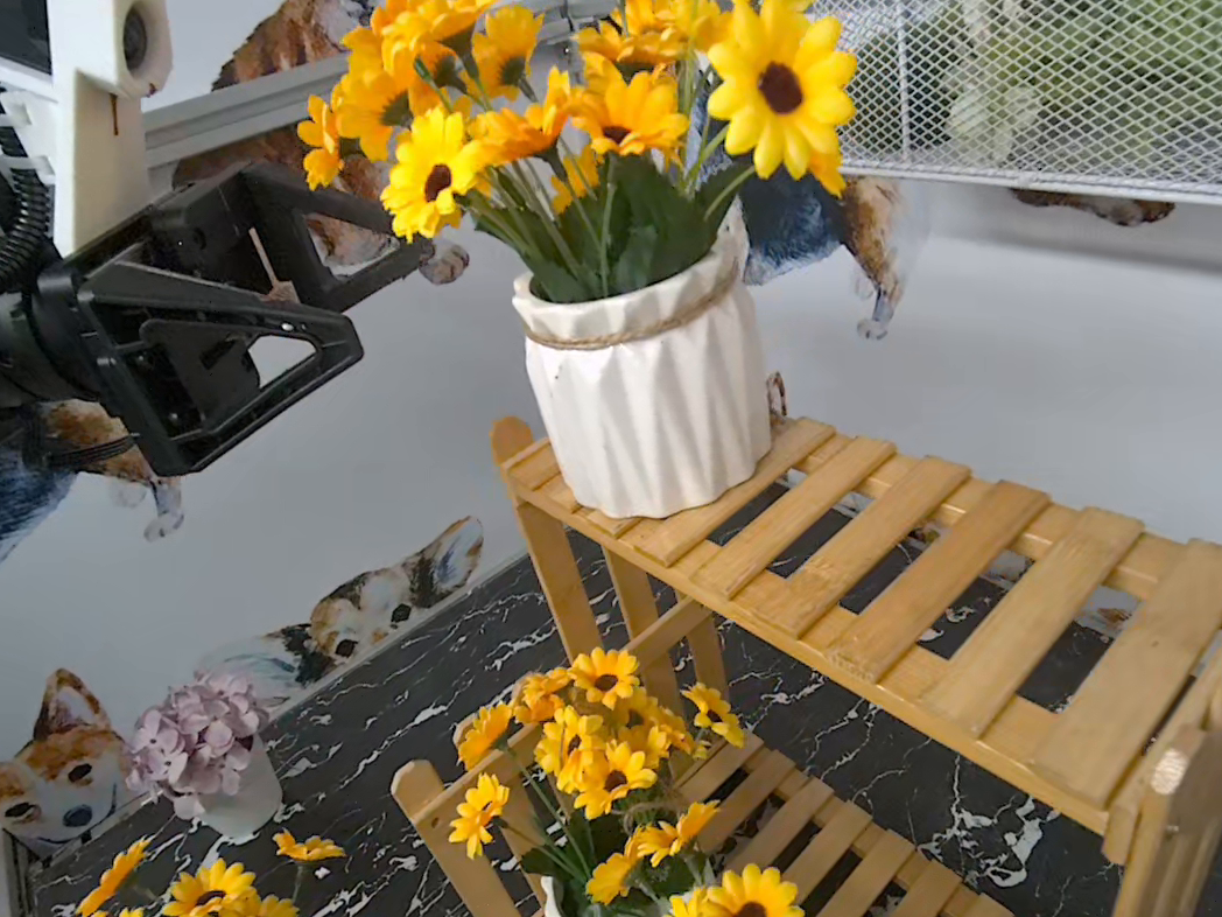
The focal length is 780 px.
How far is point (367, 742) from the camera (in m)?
0.647
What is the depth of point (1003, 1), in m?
0.343
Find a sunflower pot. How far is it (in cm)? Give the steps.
Location: (646, 368)
Edge pixels: (541, 412), (761, 348)
Size in the image = √((761 − 541)² + (412 − 348)²) = 229 px
Physical size ≈ 8.5 cm
Distance = focal length × physical size / size in the image = 780 × 8.5 / 229 = 29.0 cm
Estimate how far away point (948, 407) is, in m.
0.640
